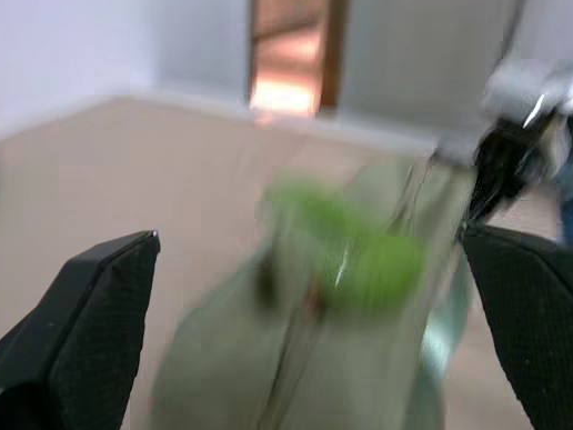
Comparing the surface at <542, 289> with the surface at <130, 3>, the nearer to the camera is the surface at <542, 289>.
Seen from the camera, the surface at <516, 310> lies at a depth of 8.2 centimetres.
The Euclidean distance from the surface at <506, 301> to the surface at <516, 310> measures 0.4 centimetres.
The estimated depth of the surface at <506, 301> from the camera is 8.6 centimetres.
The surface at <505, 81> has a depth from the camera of 31.3 centimetres.
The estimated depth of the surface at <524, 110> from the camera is 31.2 centimetres.
